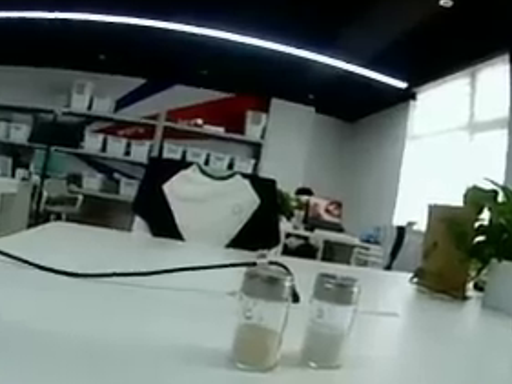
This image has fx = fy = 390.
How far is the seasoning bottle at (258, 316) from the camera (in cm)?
34.9
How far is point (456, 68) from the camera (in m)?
3.200
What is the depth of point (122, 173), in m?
4.963
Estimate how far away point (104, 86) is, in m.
4.873
